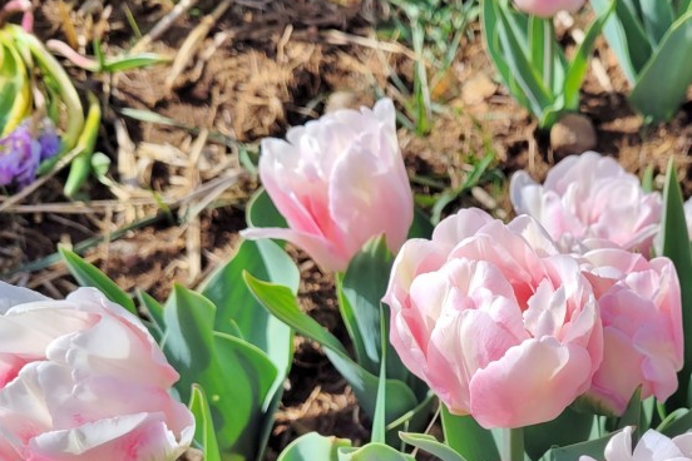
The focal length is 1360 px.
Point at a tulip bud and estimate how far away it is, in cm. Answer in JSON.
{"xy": [339, 186], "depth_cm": 39.5}
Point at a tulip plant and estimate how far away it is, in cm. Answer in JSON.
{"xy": [534, 10], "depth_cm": 50.0}
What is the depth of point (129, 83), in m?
0.576
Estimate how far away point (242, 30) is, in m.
0.595
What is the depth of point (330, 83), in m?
0.582
